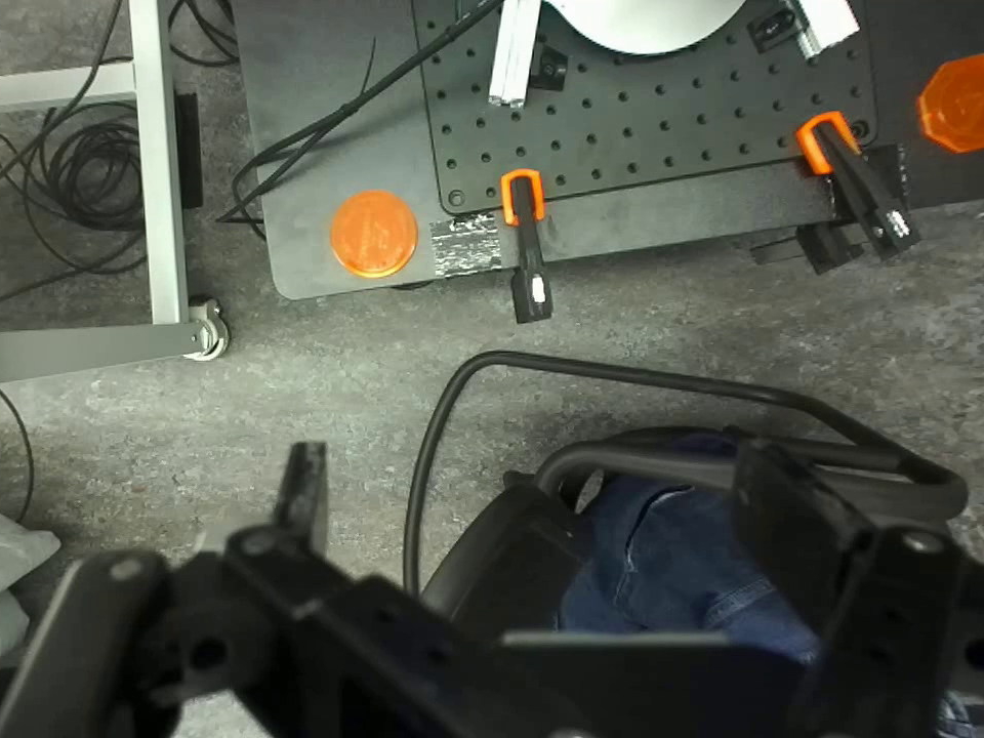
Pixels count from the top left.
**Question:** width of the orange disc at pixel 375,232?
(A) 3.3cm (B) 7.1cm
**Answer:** (B) 7.1cm

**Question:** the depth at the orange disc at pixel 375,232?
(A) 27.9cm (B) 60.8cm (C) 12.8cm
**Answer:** (B) 60.8cm

